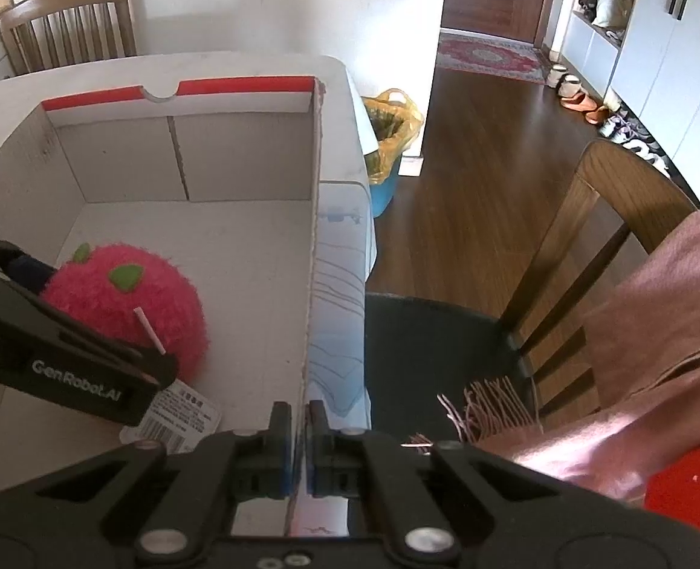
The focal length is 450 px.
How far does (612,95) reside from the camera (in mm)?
2013

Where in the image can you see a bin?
(386,141)

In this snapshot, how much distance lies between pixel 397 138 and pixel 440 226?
32.4 centimetres

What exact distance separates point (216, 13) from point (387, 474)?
1356 mm

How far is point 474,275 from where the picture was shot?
132.3 centimetres

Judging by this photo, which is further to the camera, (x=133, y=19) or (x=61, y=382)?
(x=133, y=19)

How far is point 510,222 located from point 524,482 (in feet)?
5.020

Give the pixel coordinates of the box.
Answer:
[311, 256]

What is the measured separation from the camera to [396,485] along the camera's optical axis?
3.02 inches

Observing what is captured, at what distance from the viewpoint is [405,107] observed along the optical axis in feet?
4.378

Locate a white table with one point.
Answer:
(350, 148)

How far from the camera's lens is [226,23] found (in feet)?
3.691

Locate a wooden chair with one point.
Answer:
(610, 231)

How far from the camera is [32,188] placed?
263 millimetres

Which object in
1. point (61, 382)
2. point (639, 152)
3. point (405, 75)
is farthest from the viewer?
point (639, 152)

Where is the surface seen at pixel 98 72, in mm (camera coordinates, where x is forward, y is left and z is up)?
(524, 348, 311)

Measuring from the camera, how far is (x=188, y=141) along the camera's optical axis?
11.94 inches

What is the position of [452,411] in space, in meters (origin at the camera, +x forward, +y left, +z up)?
(0.585, -0.141, -0.169)

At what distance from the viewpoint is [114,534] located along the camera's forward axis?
5.7cm

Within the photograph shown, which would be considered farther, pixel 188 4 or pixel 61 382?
pixel 188 4

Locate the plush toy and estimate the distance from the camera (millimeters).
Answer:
[126,305], 193 millimeters

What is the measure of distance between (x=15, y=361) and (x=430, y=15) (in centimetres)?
133.0

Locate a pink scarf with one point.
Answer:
(671,347)
